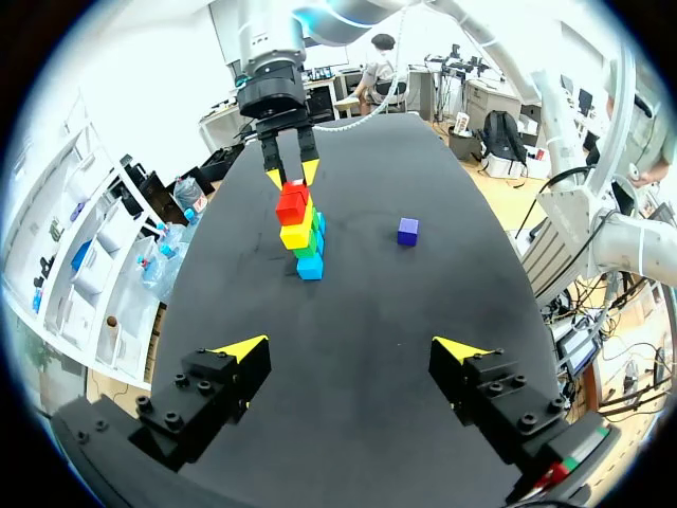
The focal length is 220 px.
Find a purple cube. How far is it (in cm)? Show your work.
Pixel: (407, 233)
Edges: (406, 244), (409, 218)
Size in pixels = √((409 − 406)² + (244 − 218)²) = 26 px
Real size ≈ 4.2 cm
Depth = focal length × real size ÷ size in pixels = 220 × 4.2 ÷ 26 = 35.5 cm
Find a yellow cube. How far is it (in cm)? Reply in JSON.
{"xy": [294, 235], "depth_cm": 28.2}
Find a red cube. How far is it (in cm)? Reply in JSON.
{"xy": [290, 209], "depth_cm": 26.6}
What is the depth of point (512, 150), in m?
1.343
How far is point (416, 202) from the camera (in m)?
0.408
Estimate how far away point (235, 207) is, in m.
0.494
